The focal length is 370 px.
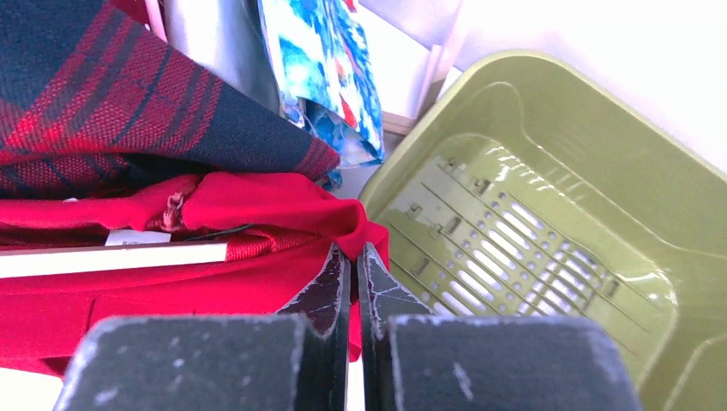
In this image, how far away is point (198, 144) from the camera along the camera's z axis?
123 mm

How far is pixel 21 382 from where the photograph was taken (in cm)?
40.9

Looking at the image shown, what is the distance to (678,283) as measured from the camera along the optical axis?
0.430 metres

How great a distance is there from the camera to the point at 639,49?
1.172 ft

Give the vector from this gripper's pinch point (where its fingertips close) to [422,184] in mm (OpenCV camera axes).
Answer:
(76, -44, 309)

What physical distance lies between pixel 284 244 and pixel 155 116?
60 mm

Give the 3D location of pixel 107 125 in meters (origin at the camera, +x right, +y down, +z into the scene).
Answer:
(-0.073, -0.023, 0.105)

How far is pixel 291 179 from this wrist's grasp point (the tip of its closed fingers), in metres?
0.039

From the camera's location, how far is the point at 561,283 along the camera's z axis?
17.32 inches

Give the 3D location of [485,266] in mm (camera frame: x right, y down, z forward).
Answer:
(147, 71, 440)

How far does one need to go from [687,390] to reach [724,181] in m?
0.232

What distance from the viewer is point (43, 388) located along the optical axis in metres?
0.408

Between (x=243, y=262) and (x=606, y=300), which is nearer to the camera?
(x=243, y=262)

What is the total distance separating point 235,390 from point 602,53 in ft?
1.559

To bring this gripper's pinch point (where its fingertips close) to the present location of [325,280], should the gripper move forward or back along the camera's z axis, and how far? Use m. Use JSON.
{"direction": "back", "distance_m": 0.050}

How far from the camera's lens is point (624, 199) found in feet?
1.346

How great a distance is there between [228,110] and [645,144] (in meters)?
0.383

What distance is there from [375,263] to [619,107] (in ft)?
1.109

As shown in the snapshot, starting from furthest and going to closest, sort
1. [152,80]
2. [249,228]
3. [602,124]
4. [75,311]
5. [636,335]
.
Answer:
1. [636,335]
2. [602,124]
3. [75,311]
4. [249,228]
5. [152,80]

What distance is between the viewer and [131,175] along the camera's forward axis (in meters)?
0.132

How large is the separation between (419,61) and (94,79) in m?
0.480

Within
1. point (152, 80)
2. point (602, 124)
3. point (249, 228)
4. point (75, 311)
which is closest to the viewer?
point (152, 80)

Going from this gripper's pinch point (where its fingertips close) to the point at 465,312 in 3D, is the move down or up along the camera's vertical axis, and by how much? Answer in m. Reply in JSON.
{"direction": "down", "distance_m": 0.107}

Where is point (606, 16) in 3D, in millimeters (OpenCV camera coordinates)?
(237, -185, 356)

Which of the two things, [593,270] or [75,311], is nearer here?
[75,311]

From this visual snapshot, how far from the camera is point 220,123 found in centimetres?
12.5
